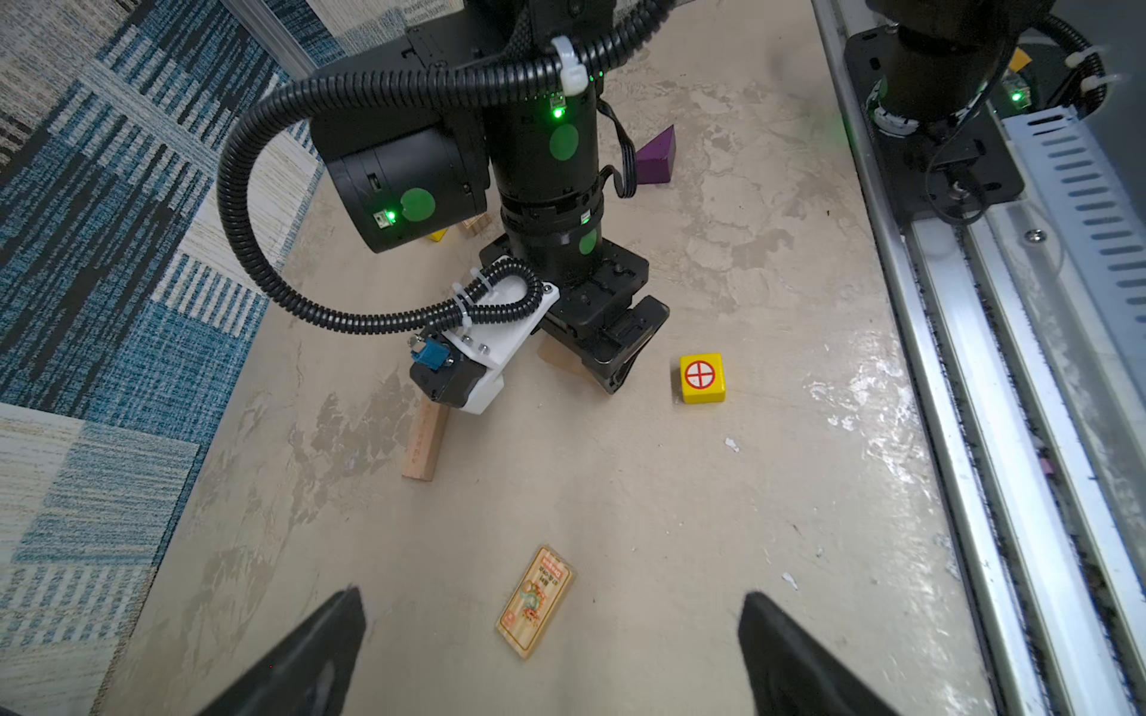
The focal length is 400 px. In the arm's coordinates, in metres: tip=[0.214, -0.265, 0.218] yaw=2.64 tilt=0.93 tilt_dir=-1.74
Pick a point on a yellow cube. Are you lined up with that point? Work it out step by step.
Yellow cube: pixel (702, 369)
Where the gripper would land if it went straight down: (672, 541)
Gap right in the picture ≈ 0.036 m
Gap up in the picture ≈ 0.107 m
Picture right, in the arm's axes = (cos(yaw), sin(yaw)) = (cos(2.64), sin(2.64)) = (-0.877, 0.481)
Picture up, in the arm's axes = (-sin(yaw), cos(yaw)) = (-0.481, -0.877)
Move = gap right × picture right + gap up × picture up = 0.036 × (-0.877, 0.481) + 0.107 × (-0.481, -0.877) = (-0.083, -0.077) m
Goal = tip + move = (0.214, -0.265) + (-0.083, -0.077) = (0.131, -0.342) m
Length of the move = √((-0.083)² + (-0.077)²) = 0.113 m
Lined up (within 0.02 m)? 0.113 ≥ 0.02, so no
